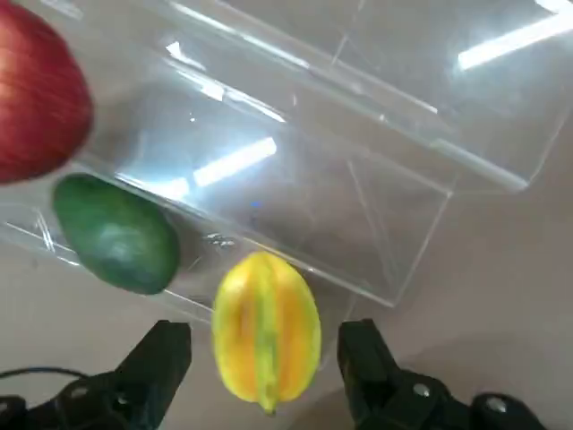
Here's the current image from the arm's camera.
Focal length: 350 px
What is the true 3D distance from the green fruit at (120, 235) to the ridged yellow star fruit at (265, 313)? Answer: 10cm
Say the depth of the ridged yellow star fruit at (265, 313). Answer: 21cm
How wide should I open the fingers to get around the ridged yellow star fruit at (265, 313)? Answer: 7cm
